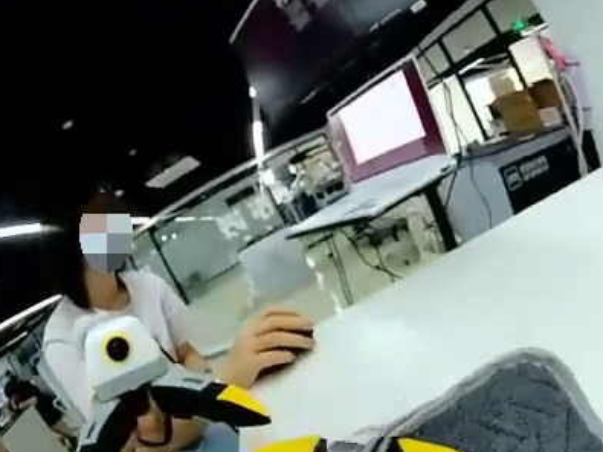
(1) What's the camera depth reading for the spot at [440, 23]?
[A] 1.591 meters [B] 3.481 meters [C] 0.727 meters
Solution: [B] 3.481 meters
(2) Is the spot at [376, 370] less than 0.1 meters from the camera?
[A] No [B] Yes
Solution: [A] No
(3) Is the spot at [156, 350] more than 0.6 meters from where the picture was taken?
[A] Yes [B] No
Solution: [B] No
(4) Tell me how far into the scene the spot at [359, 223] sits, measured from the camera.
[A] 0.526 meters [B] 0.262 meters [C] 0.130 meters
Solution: [A] 0.526 meters
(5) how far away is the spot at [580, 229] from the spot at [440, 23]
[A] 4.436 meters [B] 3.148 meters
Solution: [A] 4.436 meters
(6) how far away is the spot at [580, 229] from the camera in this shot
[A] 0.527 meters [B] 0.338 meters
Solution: [B] 0.338 meters
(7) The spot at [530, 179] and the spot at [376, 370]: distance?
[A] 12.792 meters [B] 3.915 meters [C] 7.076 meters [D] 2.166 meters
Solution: [D] 2.166 meters
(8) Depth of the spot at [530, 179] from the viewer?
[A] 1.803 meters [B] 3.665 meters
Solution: [A] 1.803 meters
